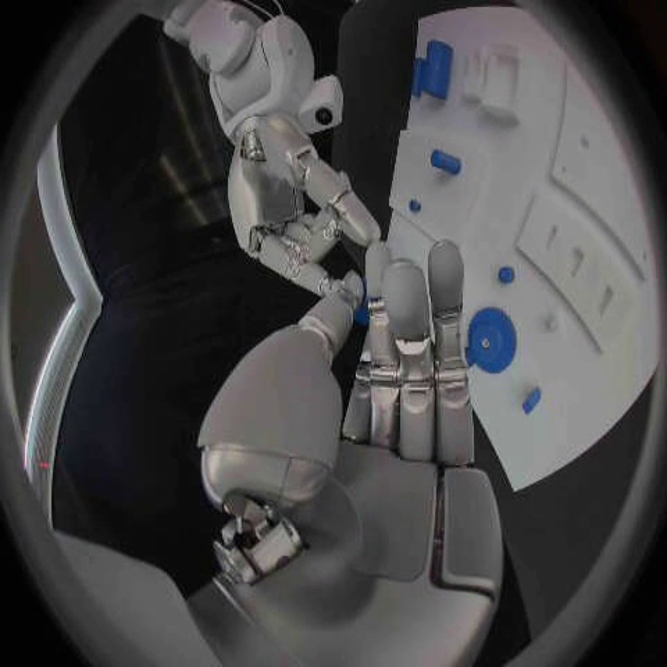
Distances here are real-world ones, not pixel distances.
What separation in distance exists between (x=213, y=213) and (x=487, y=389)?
160.0cm

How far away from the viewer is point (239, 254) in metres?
1.254

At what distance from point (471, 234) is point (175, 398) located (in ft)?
3.190

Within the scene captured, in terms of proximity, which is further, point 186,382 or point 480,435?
point 186,382

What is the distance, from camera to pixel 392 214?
0.302m

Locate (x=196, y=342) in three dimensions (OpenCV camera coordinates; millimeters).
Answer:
(-684, 36, 779)

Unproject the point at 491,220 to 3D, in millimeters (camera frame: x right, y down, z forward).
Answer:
(164, -96, 146)

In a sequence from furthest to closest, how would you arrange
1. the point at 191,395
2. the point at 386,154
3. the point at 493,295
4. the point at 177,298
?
the point at 177,298 → the point at 191,395 → the point at 386,154 → the point at 493,295

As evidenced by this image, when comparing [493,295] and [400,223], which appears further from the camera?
[400,223]

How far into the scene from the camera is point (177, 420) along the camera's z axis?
54.8 cm

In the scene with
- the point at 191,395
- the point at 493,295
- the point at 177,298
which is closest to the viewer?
the point at 493,295

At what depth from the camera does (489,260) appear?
16.0cm

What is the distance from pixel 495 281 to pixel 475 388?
115mm

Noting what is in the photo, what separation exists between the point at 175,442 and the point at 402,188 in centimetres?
88.8

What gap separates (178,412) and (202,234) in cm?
111.3

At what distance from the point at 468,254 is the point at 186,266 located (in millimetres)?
1663

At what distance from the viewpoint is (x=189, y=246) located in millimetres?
1163

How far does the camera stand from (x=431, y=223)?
21.9 cm

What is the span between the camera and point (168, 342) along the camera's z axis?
2.461ft

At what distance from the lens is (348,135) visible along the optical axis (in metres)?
0.391

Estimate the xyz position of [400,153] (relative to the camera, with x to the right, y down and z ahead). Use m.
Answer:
(0.099, -0.221, 0.231)

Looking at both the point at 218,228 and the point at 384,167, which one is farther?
the point at 218,228

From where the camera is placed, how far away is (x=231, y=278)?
1.090 meters
